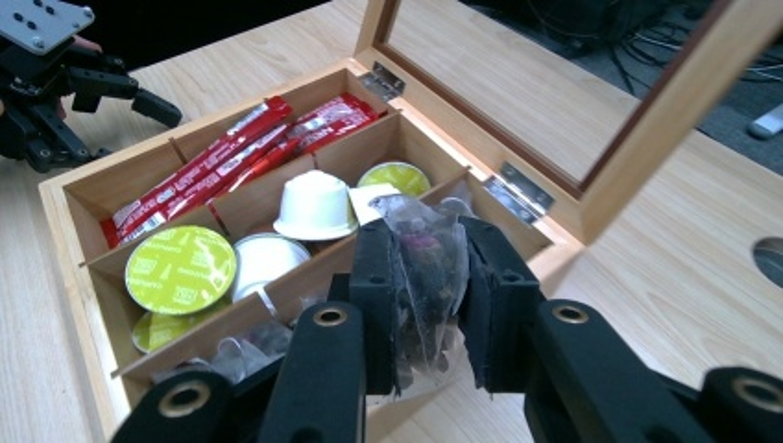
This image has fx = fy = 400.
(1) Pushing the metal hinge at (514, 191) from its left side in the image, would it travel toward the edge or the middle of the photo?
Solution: the edge
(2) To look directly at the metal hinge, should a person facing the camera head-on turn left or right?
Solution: left
